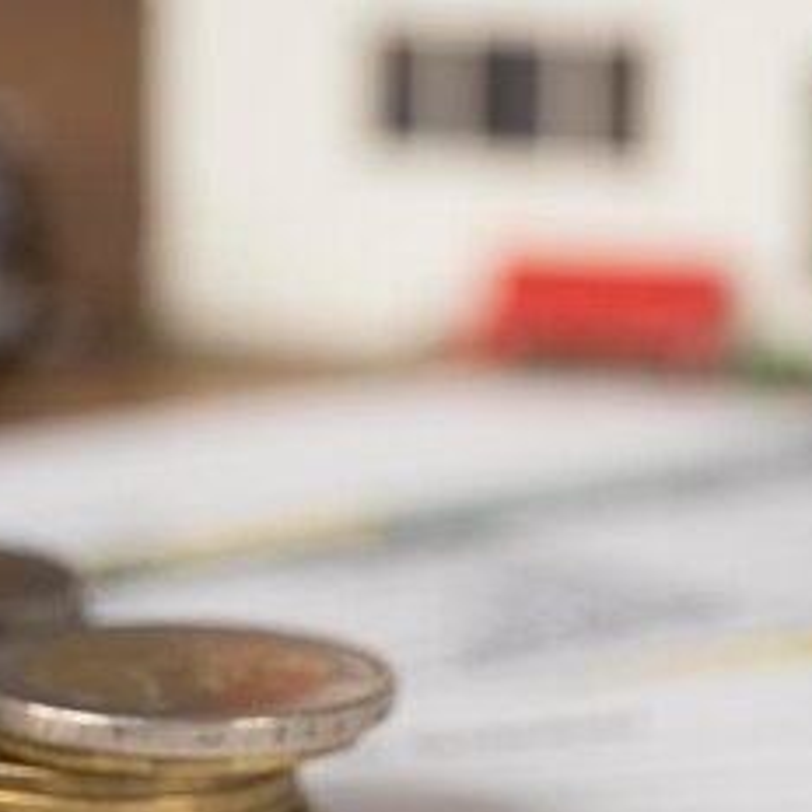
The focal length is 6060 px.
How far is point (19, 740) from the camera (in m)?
0.354
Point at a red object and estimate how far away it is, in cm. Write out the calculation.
Position in the image: (607, 313)
Edge pixels: (484, 309), (729, 313)
Size in the image = sqrt((729 - 484)^2 + (313 - 309)^2) = 245 px
Real size: about 2.1 cm
Distance = focal length * real size / size in the image = 6060 * 2.1 / 245 = 51.9 cm
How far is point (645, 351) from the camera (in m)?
0.512
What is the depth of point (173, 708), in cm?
35.2
